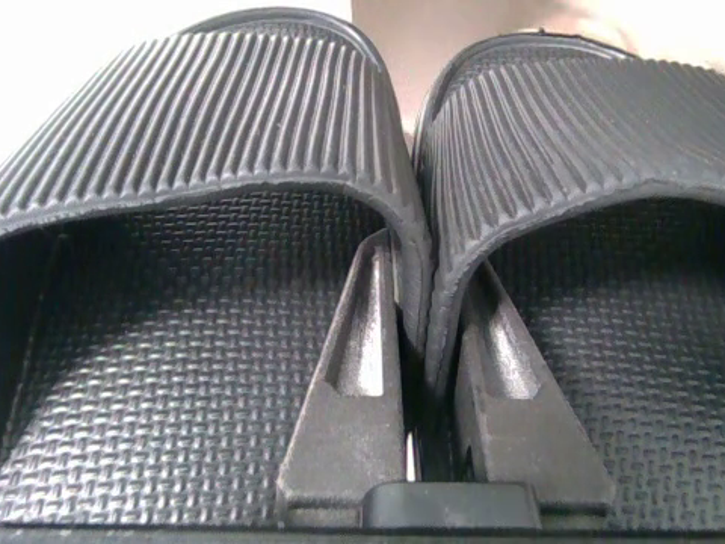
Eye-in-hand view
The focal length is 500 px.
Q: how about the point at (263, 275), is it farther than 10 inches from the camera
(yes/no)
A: No
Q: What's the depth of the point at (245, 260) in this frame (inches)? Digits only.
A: 6.5
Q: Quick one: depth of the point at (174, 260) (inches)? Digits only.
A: 6.5
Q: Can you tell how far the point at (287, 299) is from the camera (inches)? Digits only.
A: 6.4
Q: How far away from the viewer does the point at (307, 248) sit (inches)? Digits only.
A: 6.4
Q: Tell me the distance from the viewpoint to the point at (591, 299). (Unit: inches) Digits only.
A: 6.3
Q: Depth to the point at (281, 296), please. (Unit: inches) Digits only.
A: 6.4
